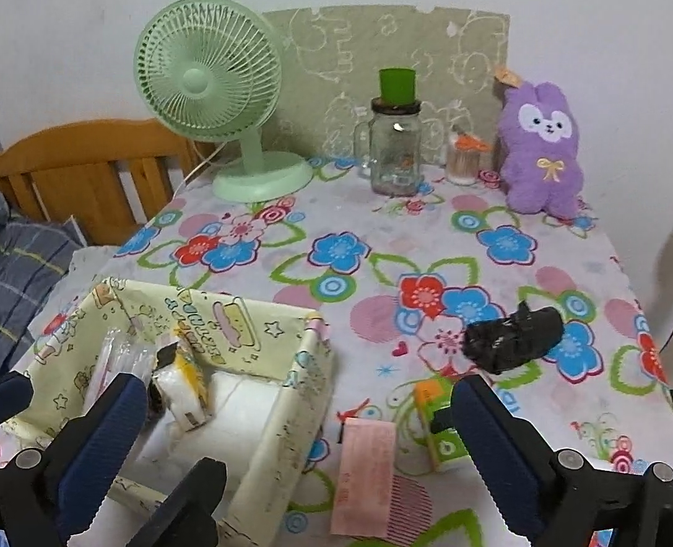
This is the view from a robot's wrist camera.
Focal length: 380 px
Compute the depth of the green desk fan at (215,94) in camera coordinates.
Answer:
435 mm
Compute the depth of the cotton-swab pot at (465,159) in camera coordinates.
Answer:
565 mm
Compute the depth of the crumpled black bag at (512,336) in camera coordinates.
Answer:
308 mm
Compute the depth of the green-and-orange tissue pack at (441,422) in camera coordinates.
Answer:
256 mm
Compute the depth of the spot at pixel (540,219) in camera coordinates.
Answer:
509 mm
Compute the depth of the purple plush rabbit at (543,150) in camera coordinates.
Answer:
481 mm
